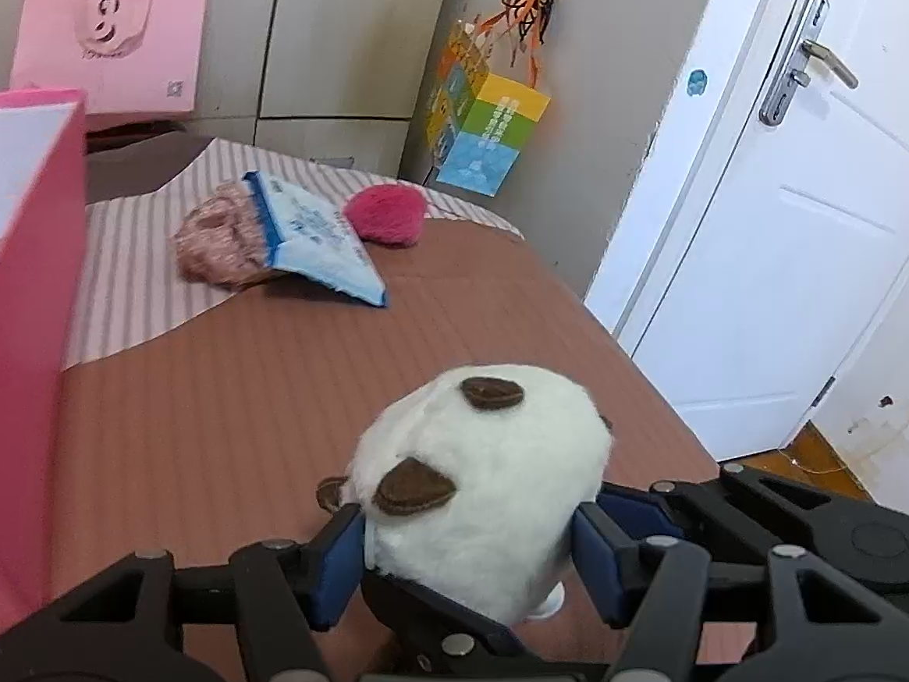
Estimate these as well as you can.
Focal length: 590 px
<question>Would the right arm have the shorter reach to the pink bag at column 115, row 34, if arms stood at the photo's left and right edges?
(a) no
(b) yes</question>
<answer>(a) no</answer>
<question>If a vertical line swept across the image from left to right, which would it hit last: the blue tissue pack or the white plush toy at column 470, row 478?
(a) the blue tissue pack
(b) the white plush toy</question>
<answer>(b) the white plush toy</answer>
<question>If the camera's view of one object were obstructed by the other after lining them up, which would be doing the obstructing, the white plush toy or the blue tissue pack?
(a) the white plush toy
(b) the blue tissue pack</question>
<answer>(a) the white plush toy</answer>
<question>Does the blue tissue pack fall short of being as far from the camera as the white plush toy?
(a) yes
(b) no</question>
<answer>(b) no</answer>
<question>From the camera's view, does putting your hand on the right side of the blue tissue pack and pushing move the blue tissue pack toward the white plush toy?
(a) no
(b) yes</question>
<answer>(a) no</answer>
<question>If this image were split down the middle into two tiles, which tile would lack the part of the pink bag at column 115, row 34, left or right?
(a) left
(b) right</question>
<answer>(b) right</answer>
